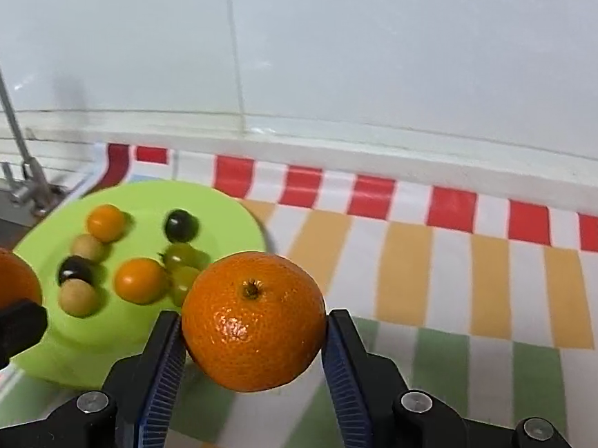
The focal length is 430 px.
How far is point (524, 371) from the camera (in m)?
0.218
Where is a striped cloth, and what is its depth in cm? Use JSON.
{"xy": [514, 310], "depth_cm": 25.6}
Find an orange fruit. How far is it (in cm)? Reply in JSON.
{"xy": [253, 313], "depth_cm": 10.0}
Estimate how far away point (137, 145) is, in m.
0.445
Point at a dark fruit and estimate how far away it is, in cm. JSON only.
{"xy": [179, 226], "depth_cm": 33.4}
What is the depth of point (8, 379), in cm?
24.7
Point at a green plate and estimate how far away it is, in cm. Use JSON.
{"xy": [76, 351], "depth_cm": 25.5}
